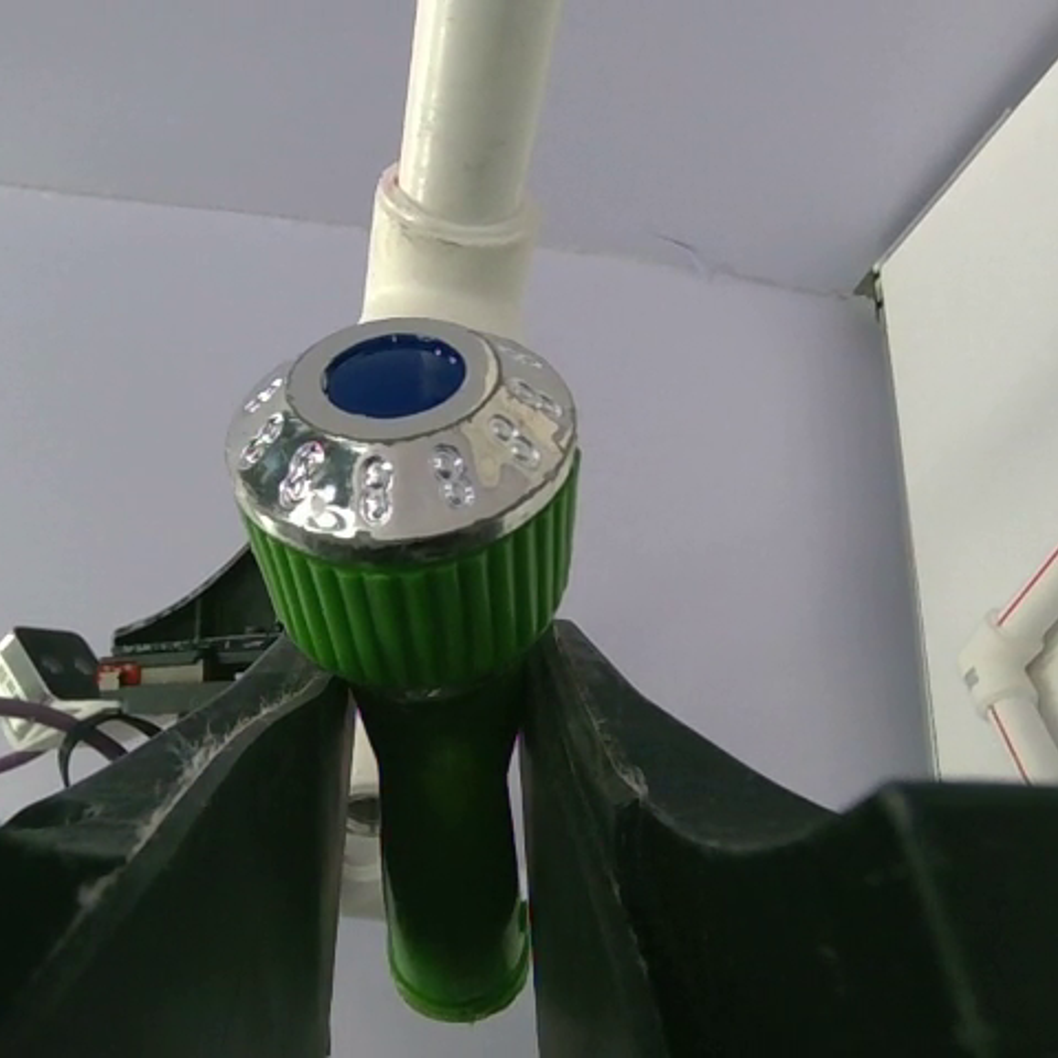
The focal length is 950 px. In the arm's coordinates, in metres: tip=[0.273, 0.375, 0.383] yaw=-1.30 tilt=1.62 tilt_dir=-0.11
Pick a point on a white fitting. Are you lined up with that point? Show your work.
White fitting: at (450, 232)
Spot straight below the gripper: right of the picture
Error right in the picture ≈ 0.050 m (as if seen from straight overhead; perspective puts the point's pixel left of the landing spot)
Error up in the picture ≈ 0.062 m
Picture right, in the arm's axes = (cos(yaw), sin(yaw)) = (cos(-1.30), sin(-1.30)) = (0.267, -0.964)
Picture up, in the arm's axes = (-sin(yaw), cos(yaw)) = (0.964, 0.267)
Move = error right · picture right + error up · picture up = 0.050 · (0.267, -0.964) + 0.062 · (0.964, 0.267) = (0.073, -0.032) m
Goal = tip + move = (0.273, 0.375) + (0.073, -0.032) = (0.346, 0.343) m
Length of the move = √(0.073² + (-0.032)²) = 0.080 m
Lined up (within 0.02 m)? 0.080 ≥ 0.02, so no
